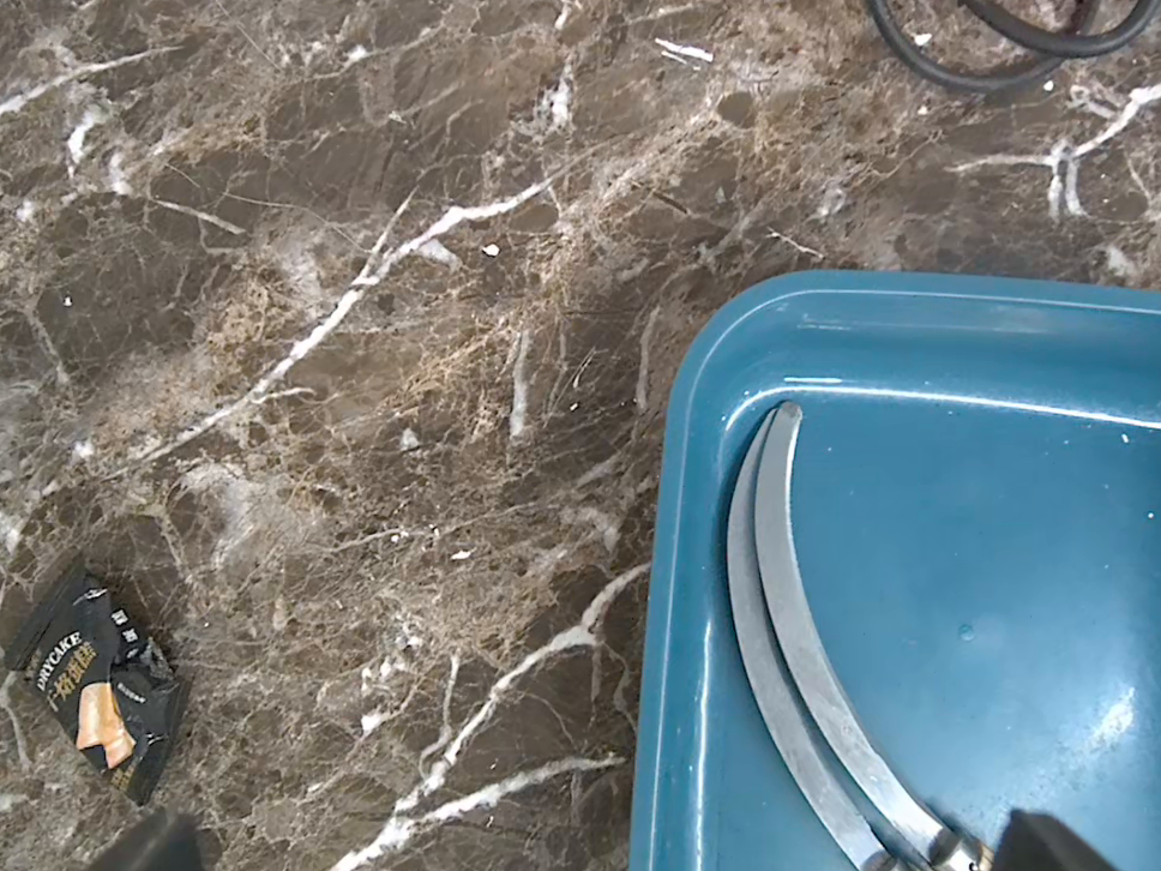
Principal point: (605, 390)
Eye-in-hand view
Q1. Please state where the small black snack packet is relative to the camera as three numbers (x, y, z) in centimeters, using axes x right, y down, z forward.
A1. (-19.4, 9.2, 30.4)

